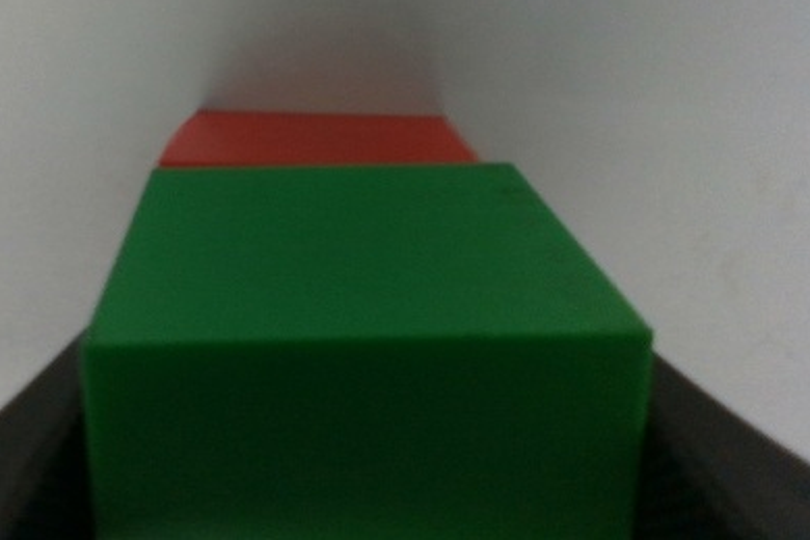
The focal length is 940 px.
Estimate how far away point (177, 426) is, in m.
0.099
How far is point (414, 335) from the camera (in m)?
0.100
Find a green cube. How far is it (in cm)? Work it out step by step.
Location: (364, 349)
Edges: (83, 355), (648, 350)
Apparent size = sqrt((648 - 83)**2 + (355 - 350)**2) = 565 px
Real size ~ 5.9 cm
Distance = focal length * real size / apparent size = 940 * 5.9 / 565 = 9.8 cm
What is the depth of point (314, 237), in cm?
12.8
